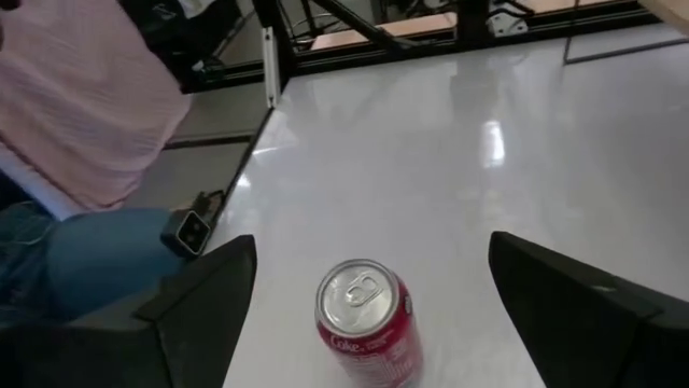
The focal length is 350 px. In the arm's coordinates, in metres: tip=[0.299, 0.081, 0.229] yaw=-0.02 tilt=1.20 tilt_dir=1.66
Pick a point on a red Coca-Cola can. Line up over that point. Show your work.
Red Coca-Cola can: pixel (364, 314)
Going straight down, the gripper lands: below the image
Error right in the image ≈ -0.026 m
Error up in the image ≈ 0.041 m
Image right, in the arm's axes = (cos(yaw), sin(yaw)) = (cos(-0.02), sin(-0.02)) = (1.000, -0.020)
Image up, in the arm's axes = (-sin(yaw), cos(yaw)) = (0.020, 1.000)
Move = error right * image right + error up * image up = -0.026 * (1.000, -0.020) + 0.041 * (0.020, 1.000) = (-0.025, 0.042) m
Goal = tip + move = (0.299, 0.081) + (-0.025, 0.042) = (0.274, 0.123) m
Length of the move = sqrt((-0.025)^2 + 0.042^2) = 0.049 m
Lined up to begin with (within 0.02 m)? 0.049 >= 0.02, so no
